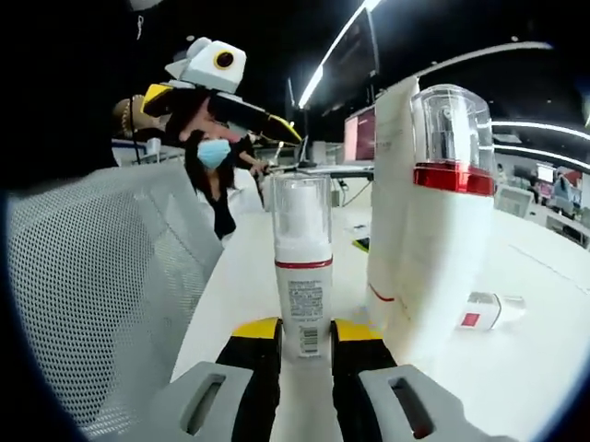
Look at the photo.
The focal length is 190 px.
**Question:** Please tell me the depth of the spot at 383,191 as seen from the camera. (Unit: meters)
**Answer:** 0.129 meters

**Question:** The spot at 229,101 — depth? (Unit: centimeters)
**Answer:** 18.9 centimeters

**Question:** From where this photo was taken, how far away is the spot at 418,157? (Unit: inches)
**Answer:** 3.4 inches

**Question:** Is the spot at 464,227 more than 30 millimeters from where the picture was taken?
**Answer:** yes

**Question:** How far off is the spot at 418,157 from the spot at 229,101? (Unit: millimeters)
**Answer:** 222 millimeters

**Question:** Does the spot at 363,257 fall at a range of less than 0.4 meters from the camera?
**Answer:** yes

